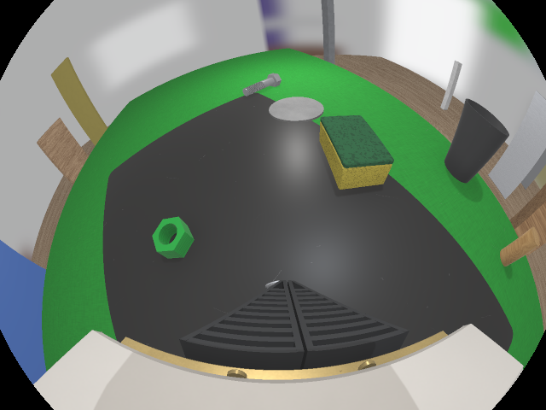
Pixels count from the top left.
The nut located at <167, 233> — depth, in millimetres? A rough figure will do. around 184 millimetres
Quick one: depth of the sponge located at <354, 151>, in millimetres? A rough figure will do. around 174 millimetres
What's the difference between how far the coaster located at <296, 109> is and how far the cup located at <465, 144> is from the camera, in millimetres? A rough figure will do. around 157 millimetres
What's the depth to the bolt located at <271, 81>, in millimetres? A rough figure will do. around 372 millimetres
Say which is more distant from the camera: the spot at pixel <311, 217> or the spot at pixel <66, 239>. the spot at pixel <66, 239>
